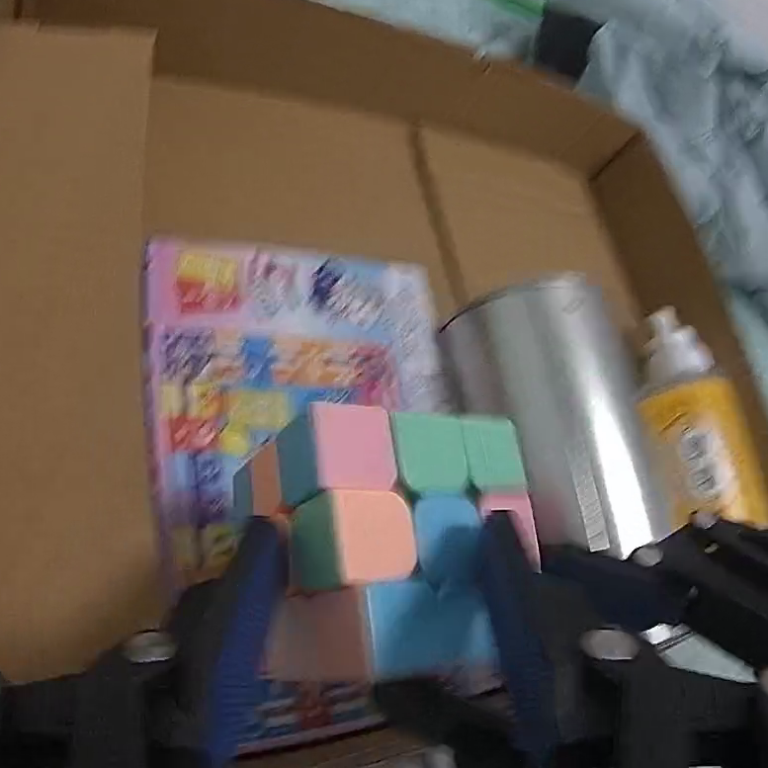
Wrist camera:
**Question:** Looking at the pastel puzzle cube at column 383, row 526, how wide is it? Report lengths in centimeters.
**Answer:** 2.4 cm.

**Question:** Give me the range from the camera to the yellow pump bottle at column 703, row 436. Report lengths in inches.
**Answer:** 10.6 in.

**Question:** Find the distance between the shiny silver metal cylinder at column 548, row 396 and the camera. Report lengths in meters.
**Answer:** 0.242 m.

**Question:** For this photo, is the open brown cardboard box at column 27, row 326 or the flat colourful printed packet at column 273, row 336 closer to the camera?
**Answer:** The open brown cardboard box.

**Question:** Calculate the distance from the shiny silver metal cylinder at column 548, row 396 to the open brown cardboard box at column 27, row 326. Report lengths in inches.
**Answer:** 7.7 in.

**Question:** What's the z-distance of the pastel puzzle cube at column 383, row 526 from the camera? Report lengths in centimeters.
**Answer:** 11.2 cm.

